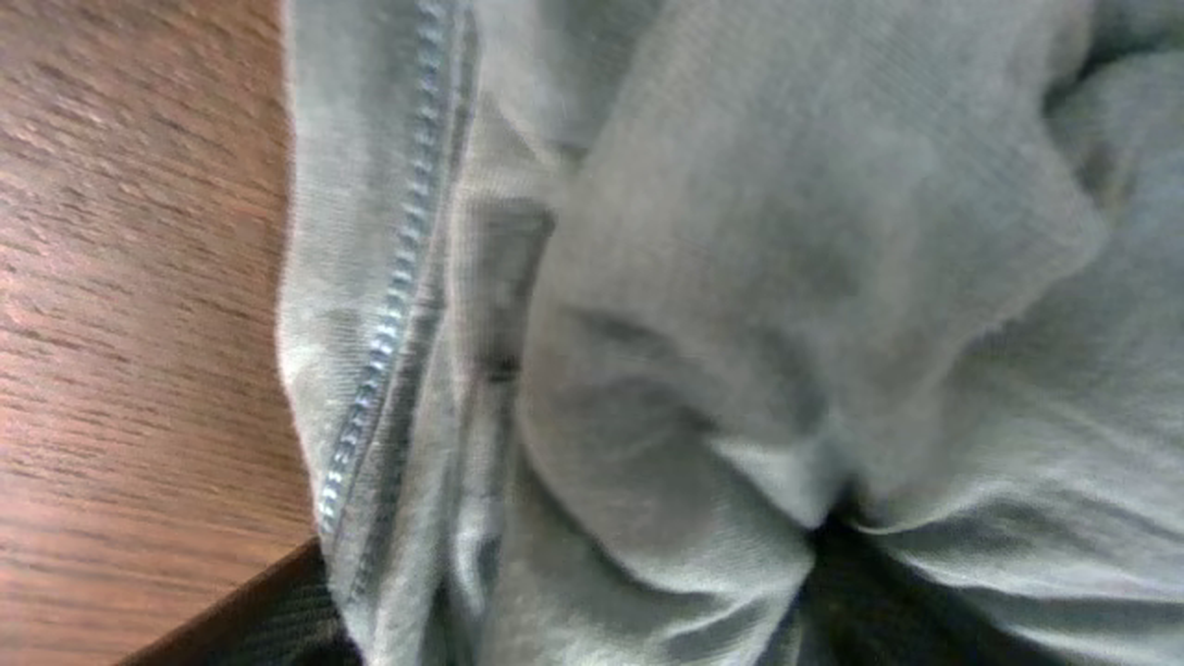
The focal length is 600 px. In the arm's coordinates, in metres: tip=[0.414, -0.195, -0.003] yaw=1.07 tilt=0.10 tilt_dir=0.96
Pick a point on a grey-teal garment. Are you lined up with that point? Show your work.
Grey-teal garment: pixel (733, 285)
Spot straight below the gripper: (588, 546)
Error right in the image: about 0.016 m
Error up in the image: about 0.046 m
Image right, in the arm's axes = (cos(yaw), sin(yaw)) = (cos(1.07), sin(1.07)) = (0.480, 0.877)
Image up, in the arm's axes = (-sin(yaw), cos(yaw)) = (-0.877, 0.480)
Move = error right * image right + error up * image up = 0.016 * (0.480, 0.877) + 0.046 * (-0.877, 0.480) = (-0.033, 0.036) m
New position = tip + move = (0.414, -0.195) + (-0.033, 0.036) = (0.381, -0.159) m
Length of the move = sqrt((-0.033)^2 + 0.036^2) = 0.049 m
Lined up (within 0.02 m)? 0.049 >= 0.02, so no
